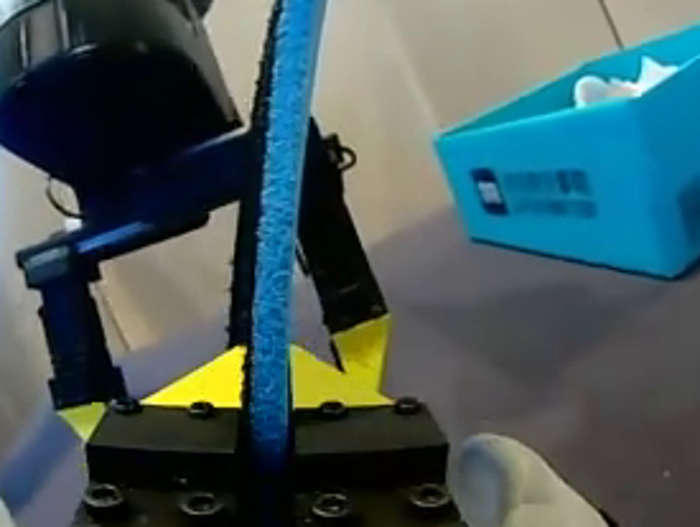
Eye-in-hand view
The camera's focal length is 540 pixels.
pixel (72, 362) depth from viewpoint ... 17.9 centimeters.
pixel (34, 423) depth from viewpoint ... 62.8 centimeters.
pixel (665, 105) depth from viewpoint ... 32.9 centimeters.
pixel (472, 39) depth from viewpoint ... 173.9 centimeters.
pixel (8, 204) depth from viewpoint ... 163.5 centimeters.
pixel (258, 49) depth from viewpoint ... 154.3 centimeters.
